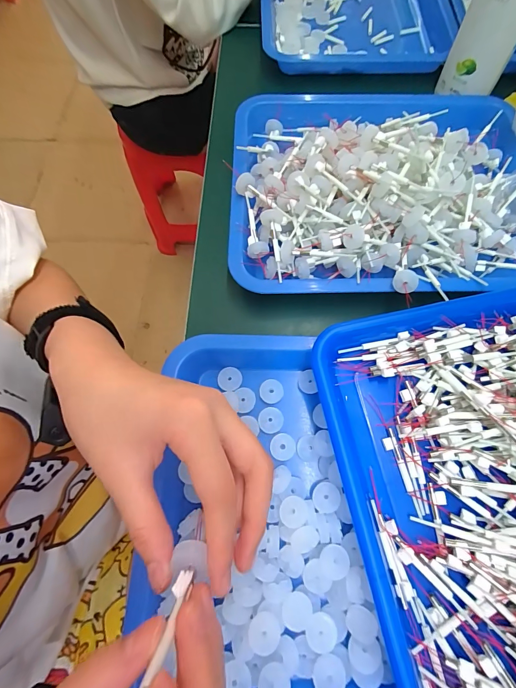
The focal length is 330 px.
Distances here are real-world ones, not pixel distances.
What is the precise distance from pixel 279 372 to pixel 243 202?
17.6 cm

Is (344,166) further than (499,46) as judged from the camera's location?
No

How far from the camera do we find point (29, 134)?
5.493 feet

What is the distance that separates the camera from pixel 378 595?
193 mm

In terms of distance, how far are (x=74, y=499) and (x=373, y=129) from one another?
45.8 centimetres

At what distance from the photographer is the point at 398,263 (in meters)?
0.290

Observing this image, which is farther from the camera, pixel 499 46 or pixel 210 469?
pixel 499 46

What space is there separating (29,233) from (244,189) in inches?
7.83

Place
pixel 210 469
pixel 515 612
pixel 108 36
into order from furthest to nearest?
pixel 108 36 > pixel 515 612 > pixel 210 469

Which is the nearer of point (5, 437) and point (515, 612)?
point (515, 612)

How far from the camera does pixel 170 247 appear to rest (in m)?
1.193

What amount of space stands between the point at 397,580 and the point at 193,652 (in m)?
0.144

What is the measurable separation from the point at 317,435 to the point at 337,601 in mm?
113

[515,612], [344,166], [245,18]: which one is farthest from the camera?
[245,18]

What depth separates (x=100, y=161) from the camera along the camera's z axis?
1.429 meters

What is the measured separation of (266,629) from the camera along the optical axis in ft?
0.739

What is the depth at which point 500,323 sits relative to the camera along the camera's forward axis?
248 mm

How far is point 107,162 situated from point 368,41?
130.4 centimetres

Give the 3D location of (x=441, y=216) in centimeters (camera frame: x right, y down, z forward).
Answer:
(18.5, -12.8, 30.3)

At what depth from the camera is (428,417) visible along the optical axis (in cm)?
23.3

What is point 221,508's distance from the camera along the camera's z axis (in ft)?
0.517

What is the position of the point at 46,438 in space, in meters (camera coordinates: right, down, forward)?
(-0.147, 0.066, 0.254)

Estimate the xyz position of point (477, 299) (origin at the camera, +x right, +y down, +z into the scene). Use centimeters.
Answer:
(18.1, -3.7, 24.8)
